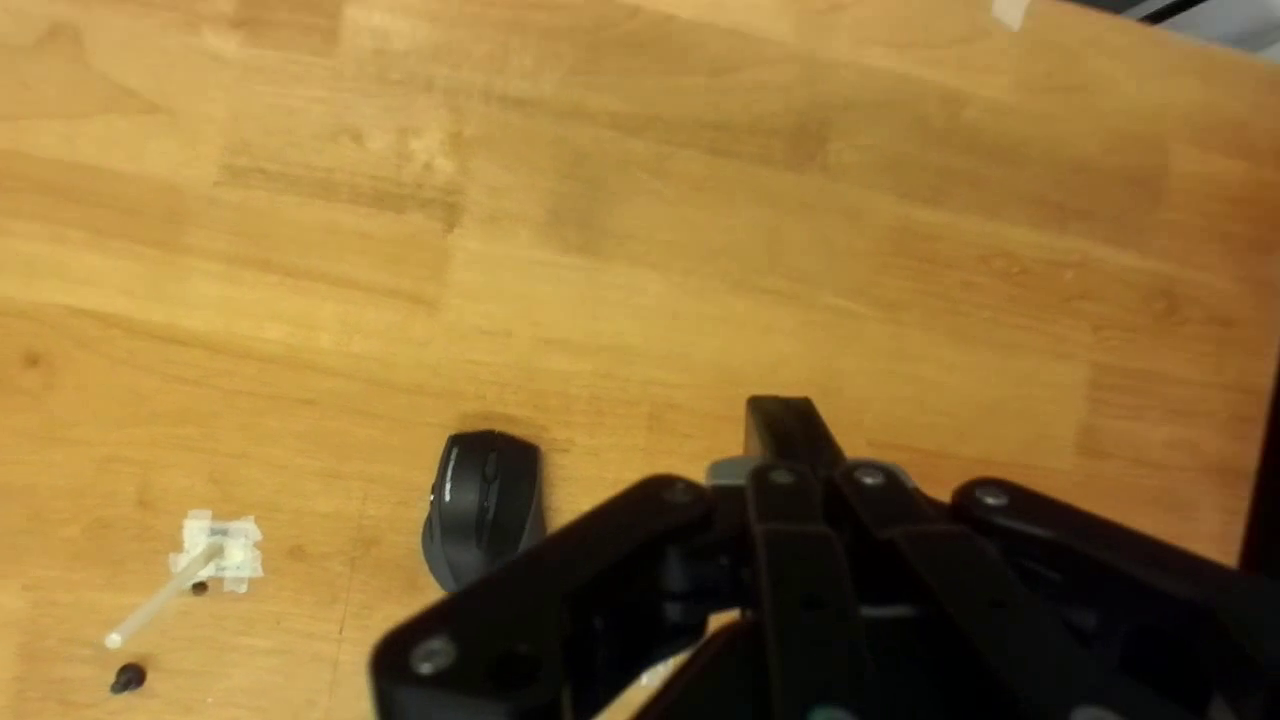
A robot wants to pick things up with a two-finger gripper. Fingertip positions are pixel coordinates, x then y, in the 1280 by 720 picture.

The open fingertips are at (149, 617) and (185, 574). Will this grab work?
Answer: No

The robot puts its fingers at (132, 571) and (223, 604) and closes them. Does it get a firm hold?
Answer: Yes

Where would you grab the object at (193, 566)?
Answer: [[146, 577], [189, 613]]

